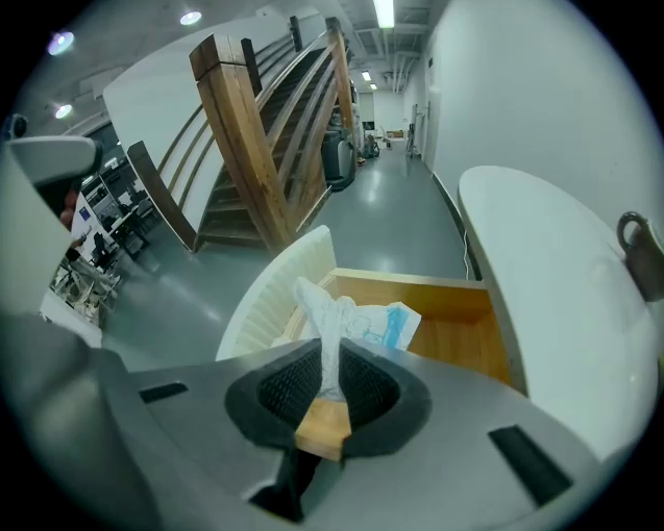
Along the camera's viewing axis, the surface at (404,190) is 1.680 m out.
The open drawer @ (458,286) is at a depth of 0.183 m.
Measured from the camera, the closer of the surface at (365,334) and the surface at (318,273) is the surface at (365,334).
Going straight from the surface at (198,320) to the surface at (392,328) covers 1.322 m.
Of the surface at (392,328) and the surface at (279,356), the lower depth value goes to the surface at (279,356).
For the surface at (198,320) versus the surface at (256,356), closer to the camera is the surface at (256,356).
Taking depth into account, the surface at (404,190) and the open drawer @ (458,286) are 1.897 m apart.
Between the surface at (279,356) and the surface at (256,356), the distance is 0.012 m.
